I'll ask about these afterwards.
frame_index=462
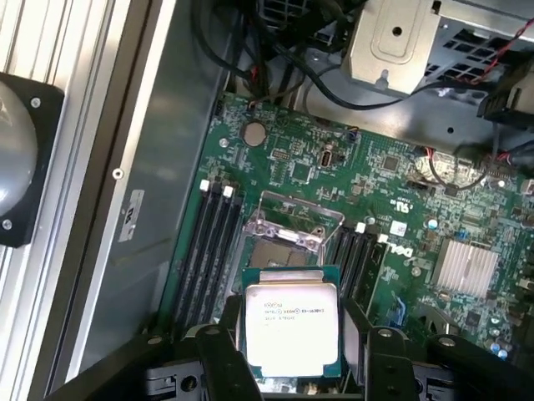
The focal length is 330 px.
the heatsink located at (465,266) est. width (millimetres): 47
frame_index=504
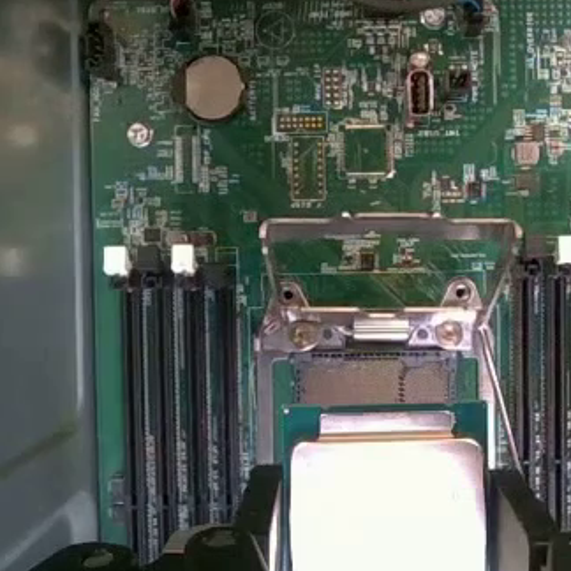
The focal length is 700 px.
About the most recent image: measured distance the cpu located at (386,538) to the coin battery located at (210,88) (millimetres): 147
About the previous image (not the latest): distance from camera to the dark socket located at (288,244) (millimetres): 290
